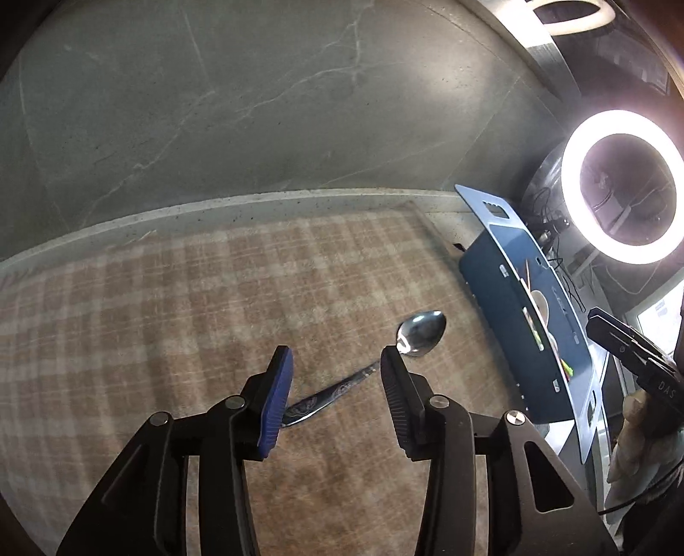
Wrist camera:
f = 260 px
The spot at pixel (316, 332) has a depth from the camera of 19.2 cm.
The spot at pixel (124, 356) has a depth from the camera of 13.3 cm.
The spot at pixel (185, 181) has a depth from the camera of 24.1 cm.
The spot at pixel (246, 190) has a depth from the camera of 29.3 cm.
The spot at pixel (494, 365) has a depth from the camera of 22.9 cm.
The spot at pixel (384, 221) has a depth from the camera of 28.8 cm.
